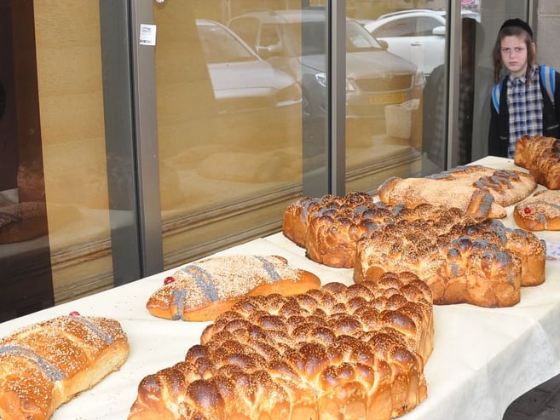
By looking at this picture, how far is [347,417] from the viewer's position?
1619 mm

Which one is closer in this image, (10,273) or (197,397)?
(197,397)

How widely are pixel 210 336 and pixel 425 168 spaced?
13.4ft

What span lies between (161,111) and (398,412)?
7.79 ft

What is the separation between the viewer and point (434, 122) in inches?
222

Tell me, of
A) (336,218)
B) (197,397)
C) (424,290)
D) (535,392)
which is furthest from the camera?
(535,392)

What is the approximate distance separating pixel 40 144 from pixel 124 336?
5.14 feet

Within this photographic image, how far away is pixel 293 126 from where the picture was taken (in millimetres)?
4453

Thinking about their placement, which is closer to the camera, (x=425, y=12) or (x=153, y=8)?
(x=153, y=8)

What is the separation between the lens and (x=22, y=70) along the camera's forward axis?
3.16 m

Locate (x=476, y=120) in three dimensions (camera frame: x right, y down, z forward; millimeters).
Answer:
(1630, -739, 6104)

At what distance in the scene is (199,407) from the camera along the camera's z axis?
1.53m

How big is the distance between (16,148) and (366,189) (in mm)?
2548

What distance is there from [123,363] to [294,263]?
2.80ft

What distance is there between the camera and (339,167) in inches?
184

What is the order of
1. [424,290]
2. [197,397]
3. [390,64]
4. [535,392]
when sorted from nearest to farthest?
1. [197,397]
2. [424,290]
3. [535,392]
4. [390,64]

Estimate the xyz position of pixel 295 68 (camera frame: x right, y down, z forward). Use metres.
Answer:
(0.09, -0.83, 4.36)

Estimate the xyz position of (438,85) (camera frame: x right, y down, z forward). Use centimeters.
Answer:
(120, -94, 559)

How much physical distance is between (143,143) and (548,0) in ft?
14.0

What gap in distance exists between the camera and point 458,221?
2.66m

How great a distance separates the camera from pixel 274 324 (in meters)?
1.82

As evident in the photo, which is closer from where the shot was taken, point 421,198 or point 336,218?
point 336,218

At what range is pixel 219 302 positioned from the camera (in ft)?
7.19
